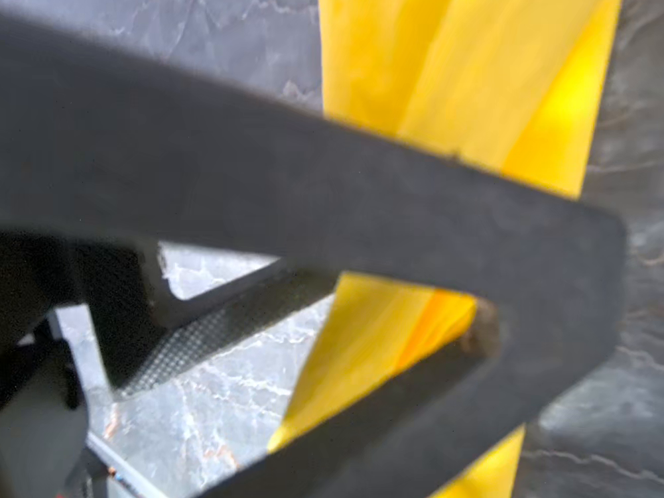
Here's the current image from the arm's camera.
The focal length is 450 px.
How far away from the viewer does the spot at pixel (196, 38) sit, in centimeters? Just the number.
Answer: 16.1
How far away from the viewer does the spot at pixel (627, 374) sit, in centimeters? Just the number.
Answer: 8.4
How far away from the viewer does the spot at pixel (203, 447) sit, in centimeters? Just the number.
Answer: 19.3
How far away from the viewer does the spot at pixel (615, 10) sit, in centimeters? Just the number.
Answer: 7.9
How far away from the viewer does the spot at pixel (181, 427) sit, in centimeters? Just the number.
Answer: 20.4
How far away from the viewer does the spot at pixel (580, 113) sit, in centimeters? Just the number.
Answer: 8.2
